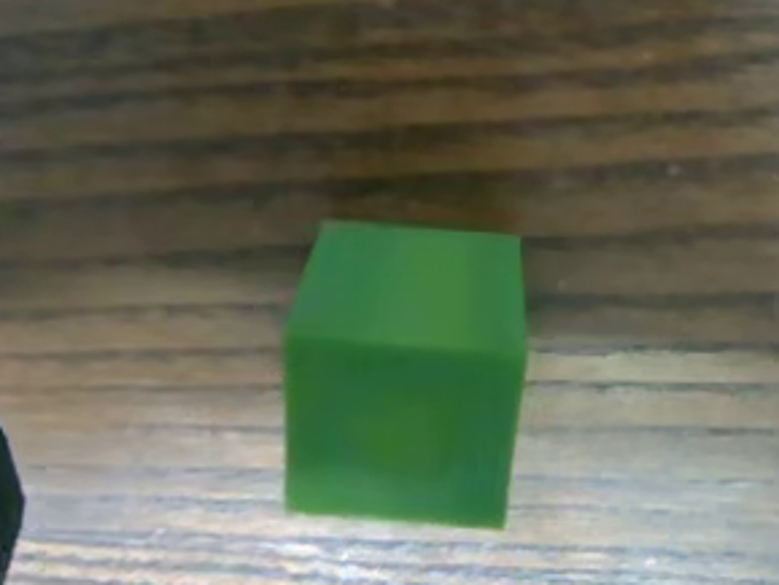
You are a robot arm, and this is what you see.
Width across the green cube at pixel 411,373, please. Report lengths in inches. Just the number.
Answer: 1.0
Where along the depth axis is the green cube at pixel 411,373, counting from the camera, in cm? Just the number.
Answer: 9.3
